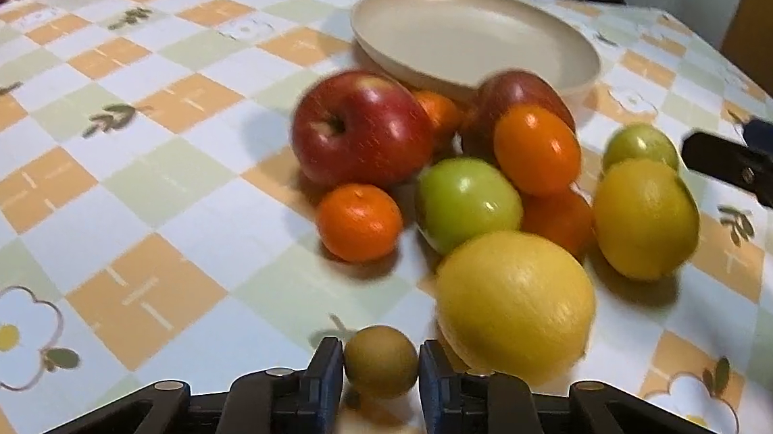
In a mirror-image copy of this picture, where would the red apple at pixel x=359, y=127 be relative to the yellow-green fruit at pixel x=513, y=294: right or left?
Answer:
right
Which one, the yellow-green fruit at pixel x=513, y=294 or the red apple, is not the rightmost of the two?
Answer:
the red apple
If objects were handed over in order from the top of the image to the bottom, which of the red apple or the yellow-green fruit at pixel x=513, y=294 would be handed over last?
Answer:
the yellow-green fruit
